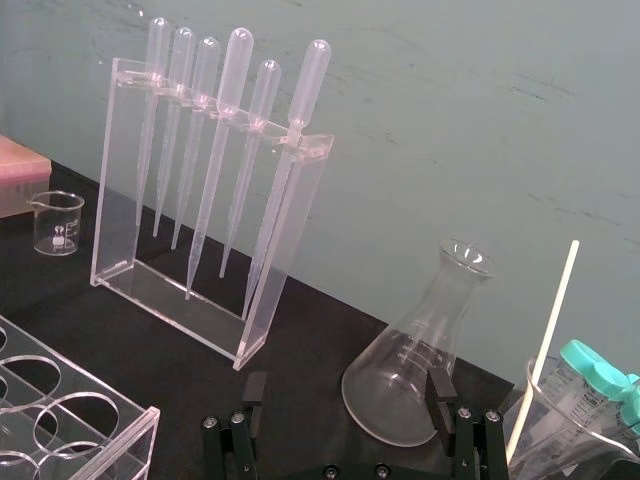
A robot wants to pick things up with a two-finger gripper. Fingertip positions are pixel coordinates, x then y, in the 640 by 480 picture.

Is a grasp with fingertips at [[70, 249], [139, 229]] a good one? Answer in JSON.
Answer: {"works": false, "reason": "slips"}

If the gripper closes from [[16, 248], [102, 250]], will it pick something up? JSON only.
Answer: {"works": false, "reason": "misses"}

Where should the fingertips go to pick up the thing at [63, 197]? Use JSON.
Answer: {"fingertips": [[14, 227], [95, 229]]}

